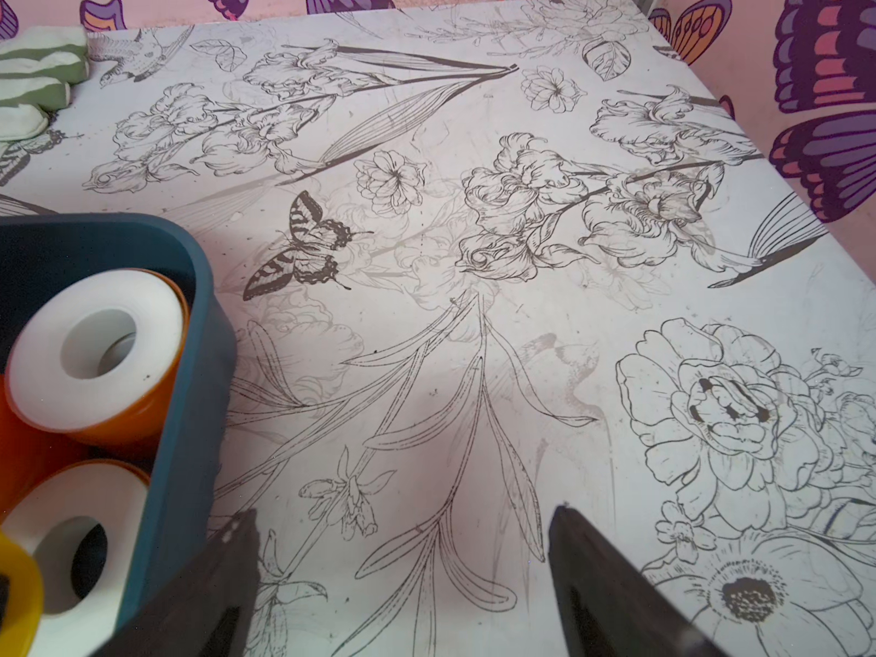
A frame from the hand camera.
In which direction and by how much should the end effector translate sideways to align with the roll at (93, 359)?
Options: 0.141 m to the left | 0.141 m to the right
0.141 m to the left

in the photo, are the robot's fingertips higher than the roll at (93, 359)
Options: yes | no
no

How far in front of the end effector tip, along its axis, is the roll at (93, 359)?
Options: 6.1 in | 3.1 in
3.1 in

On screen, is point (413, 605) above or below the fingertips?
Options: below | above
below

